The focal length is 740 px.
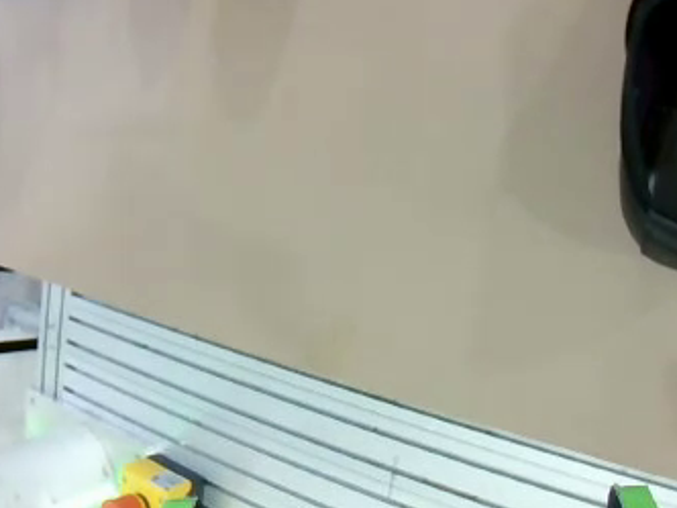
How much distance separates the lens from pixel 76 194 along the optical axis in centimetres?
65.0

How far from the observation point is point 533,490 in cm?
56.2

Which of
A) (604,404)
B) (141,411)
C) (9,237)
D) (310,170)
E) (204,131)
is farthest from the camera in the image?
(141,411)

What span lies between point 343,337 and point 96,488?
0.46 meters

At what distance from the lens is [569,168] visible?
411 millimetres

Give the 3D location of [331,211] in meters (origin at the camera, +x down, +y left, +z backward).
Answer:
(-0.029, 0.005, -0.501)

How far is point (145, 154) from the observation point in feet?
1.96

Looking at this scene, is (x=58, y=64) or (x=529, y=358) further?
(x=58, y=64)

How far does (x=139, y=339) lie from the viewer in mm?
809

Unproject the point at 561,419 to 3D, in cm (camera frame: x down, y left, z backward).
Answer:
(9.7, -13.1, -41.5)

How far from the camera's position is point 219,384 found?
744mm

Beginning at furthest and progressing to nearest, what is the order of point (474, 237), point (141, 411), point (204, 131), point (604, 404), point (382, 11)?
point (141, 411), point (204, 131), point (382, 11), point (474, 237), point (604, 404)

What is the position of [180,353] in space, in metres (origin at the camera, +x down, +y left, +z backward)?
(0.105, 0.169, -0.774)

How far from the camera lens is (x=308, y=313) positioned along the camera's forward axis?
20.15 inches

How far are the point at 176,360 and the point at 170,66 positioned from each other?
331mm

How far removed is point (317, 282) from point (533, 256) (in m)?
0.15

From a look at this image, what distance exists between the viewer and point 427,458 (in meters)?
0.61

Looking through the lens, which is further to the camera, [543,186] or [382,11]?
[382,11]

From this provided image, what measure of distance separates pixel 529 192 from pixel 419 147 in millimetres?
79

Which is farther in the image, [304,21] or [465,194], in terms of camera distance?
[304,21]

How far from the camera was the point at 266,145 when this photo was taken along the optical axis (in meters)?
0.53

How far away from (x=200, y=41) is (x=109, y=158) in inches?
5.38

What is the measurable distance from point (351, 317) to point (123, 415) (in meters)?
0.45
